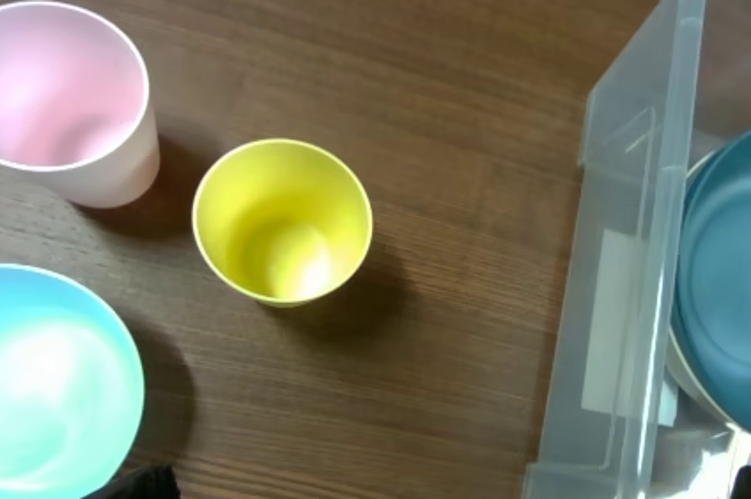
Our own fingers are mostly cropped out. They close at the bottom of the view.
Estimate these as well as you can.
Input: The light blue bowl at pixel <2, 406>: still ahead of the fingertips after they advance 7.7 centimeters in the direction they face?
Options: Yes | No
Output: Yes
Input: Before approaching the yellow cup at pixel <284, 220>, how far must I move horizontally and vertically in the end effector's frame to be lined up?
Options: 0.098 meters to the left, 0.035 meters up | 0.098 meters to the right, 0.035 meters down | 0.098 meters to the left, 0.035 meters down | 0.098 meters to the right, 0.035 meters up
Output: 0.098 meters to the left, 0.035 meters down
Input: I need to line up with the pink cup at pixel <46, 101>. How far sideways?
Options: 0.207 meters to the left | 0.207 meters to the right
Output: 0.207 meters to the left
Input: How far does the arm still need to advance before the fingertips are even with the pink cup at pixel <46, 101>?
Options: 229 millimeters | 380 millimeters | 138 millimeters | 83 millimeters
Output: 229 millimeters
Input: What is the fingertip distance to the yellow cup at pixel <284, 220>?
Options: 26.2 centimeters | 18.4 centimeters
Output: 26.2 centimeters
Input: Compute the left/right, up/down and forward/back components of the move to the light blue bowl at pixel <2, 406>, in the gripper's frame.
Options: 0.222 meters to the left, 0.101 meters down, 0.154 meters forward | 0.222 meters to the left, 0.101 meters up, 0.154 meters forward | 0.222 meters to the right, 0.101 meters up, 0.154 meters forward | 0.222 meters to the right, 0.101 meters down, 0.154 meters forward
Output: 0.222 meters to the left, 0.101 meters down, 0.154 meters forward
